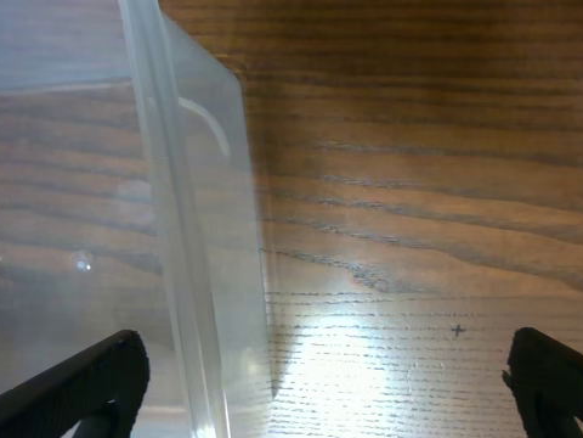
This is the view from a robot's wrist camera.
remaining TCP advance to the container located at (96,212) (cm) ... 9.7
side shift to align with the container located at (96,212) (cm) ... 10.7 to the left
